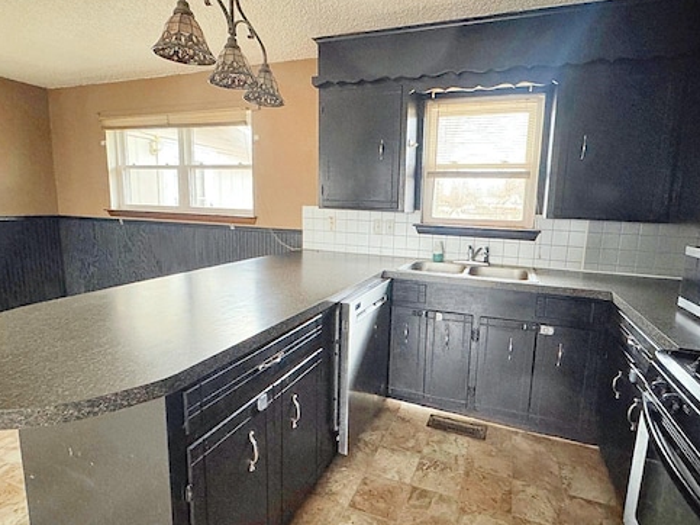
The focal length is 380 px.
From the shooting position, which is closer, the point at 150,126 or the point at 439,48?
the point at 439,48

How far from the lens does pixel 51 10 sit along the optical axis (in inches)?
95.5

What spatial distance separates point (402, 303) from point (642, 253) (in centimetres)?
154

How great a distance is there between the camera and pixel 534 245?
2.48 m

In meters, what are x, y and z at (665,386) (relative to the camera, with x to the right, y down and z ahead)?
(0.96, 0.37, 1.07)

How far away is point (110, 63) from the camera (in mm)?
3281

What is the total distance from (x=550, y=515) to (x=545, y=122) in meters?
2.18

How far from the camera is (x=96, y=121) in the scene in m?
3.92

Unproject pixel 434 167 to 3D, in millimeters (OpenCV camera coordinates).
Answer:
(623, -691, 2684)

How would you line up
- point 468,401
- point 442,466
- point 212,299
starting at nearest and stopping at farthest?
point 212,299, point 442,466, point 468,401

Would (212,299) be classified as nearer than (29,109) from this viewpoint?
Yes

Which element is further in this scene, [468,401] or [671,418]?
[468,401]

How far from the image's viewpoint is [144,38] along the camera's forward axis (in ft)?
9.04

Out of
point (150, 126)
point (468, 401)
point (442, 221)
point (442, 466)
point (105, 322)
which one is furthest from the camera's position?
point (150, 126)

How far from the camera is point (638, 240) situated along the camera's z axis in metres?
2.23

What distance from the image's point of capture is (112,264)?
4066 mm

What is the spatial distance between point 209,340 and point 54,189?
4207mm

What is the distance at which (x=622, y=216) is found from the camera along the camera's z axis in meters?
2.03

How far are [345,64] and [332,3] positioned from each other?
447 mm

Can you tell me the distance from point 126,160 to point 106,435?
12.0 feet

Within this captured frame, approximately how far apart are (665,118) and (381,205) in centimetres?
166

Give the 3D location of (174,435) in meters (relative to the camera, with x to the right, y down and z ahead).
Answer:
(-0.42, 0.42, 0.95)

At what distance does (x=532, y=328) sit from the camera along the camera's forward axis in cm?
206
